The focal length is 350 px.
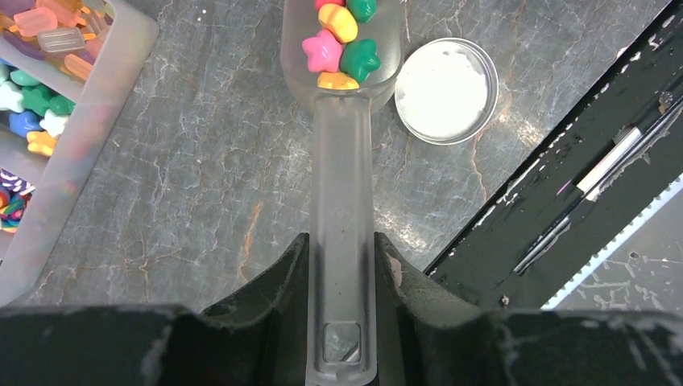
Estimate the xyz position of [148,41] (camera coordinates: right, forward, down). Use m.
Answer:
(-0.154, 0.269, -0.119)

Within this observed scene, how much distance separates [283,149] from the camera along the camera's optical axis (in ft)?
1.001

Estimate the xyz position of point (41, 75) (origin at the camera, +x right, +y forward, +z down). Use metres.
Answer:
(-0.214, 0.242, -0.083)

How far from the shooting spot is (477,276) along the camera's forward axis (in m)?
0.339

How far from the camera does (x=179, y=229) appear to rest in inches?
12.73

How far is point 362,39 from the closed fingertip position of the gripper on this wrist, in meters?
0.090

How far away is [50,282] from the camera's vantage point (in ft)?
1.100

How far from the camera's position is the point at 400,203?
12.64 inches

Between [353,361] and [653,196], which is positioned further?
[653,196]

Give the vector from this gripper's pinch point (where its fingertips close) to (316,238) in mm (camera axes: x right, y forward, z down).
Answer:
(-10, -19, -2)

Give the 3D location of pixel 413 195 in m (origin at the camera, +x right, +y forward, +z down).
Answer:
(0.061, 0.319, 0.001)

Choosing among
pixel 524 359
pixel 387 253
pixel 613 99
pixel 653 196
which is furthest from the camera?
pixel 653 196

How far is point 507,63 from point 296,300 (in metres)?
0.285

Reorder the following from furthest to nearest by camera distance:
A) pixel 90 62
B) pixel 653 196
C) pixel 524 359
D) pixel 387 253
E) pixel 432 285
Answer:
pixel 653 196
pixel 90 62
pixel 387 253
pixel 432 285
pixel 524 359

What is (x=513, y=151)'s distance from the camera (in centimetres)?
31.0

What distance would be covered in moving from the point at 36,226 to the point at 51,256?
66mm

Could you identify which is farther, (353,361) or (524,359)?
(353,361)

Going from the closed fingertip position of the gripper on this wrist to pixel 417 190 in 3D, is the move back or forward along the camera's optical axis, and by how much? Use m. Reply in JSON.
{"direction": "forward", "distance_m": 0.169}

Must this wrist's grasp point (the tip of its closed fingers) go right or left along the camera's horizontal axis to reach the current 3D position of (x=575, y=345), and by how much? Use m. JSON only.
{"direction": "right", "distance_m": 0.023}

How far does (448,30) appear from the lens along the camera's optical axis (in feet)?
0.923

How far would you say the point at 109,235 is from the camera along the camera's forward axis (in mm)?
323

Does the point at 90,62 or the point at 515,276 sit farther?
the point at 515,276

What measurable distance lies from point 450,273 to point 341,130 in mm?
245

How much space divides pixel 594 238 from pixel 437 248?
15.0 centimetres

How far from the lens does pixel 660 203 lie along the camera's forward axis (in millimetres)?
323

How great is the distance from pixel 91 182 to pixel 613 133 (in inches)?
18.42

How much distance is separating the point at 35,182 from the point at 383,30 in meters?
0.275
